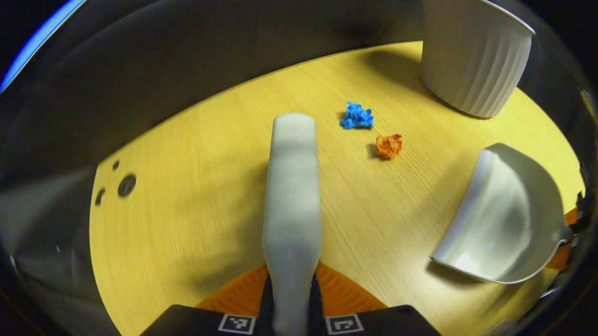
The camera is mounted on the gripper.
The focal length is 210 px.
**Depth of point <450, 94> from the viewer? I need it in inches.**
10.2 inches

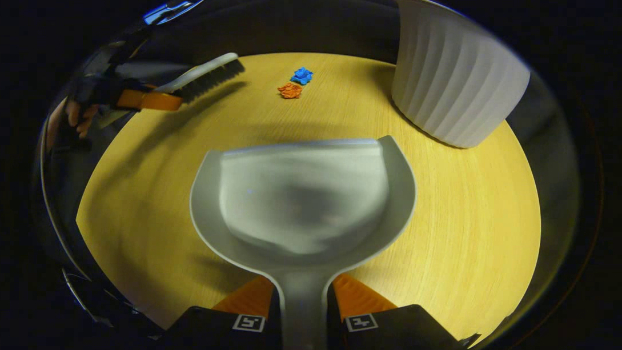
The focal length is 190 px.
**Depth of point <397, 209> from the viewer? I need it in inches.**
5.5 inches

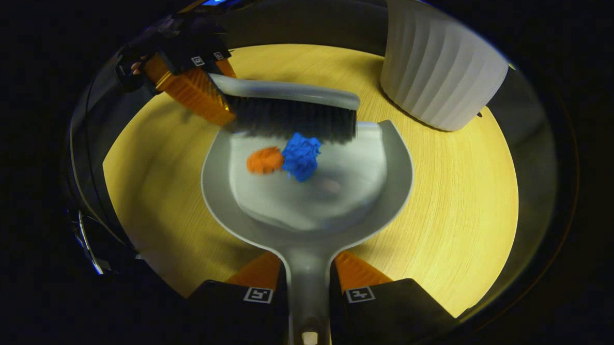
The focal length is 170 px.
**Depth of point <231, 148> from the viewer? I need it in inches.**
7.5 inches

